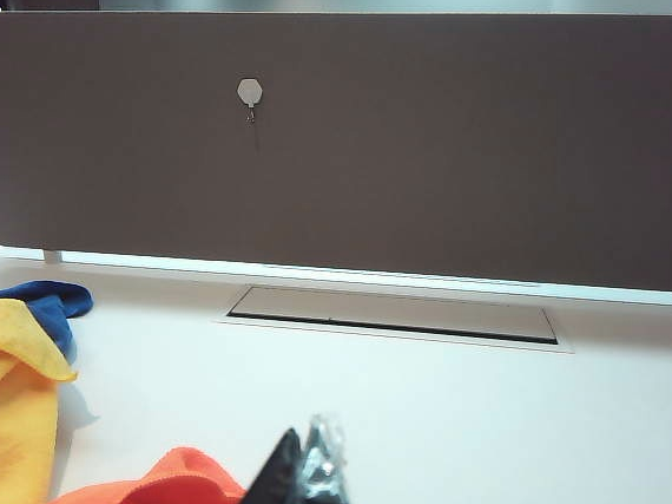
[request] Lining up with the orange cloth seen at x=188, y=484 — what's the left/right and up/down move for the gripper? (in millimeters) Return JSON. Positive means right and down.
[reply] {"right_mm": -81, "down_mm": 180}
[request] tool tip to the yellow rag, distance please
(in millimeters) Return JSON.
[reply] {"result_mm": 379}
[request] Project the fingertip-to-orange cloth seen at x=188, y=484 vector onto the approach axis: how long is it? (in millimeters) Return JSON.
[reply] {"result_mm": 107}
